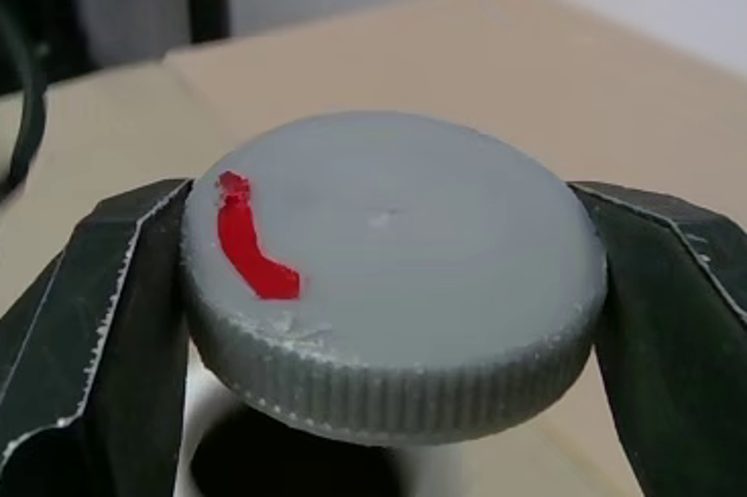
Teleop here, how wide is the lid so I can set the jaws? -> approximately 0.044 metres
Give me the depth of the lid. -> approximately 0.081 metres
